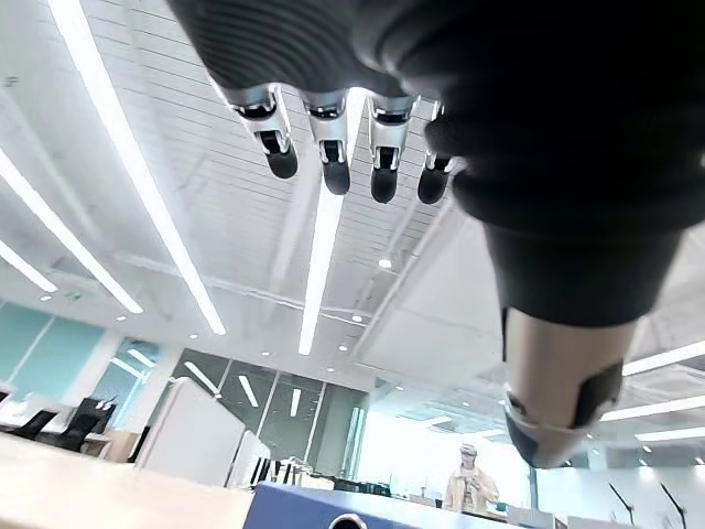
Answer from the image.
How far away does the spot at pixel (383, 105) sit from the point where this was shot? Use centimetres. around 12.5 cm
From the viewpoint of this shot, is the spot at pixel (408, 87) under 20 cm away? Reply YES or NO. YES
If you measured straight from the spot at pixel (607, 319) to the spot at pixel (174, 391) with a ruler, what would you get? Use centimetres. around 88.8 cm
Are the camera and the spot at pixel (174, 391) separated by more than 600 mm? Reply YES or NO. YES
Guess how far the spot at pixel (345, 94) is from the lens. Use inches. around 4.3 in
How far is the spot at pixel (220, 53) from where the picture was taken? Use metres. around 0.080 m
